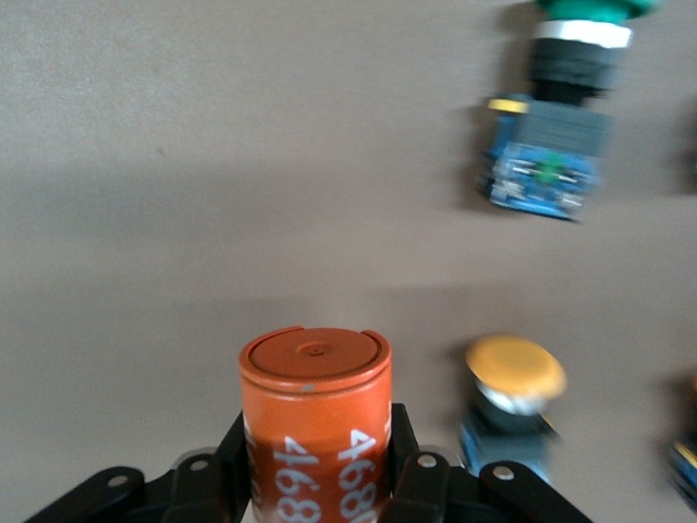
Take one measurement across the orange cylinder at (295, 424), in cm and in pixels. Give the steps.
True size ≈ 4.2 cm
Edge pixels: (244, 424), (390, 424)
Apparent size = 390 - 244 = 146 px
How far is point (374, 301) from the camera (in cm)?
19.9
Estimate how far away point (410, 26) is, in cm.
16.3
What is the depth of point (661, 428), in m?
0.223
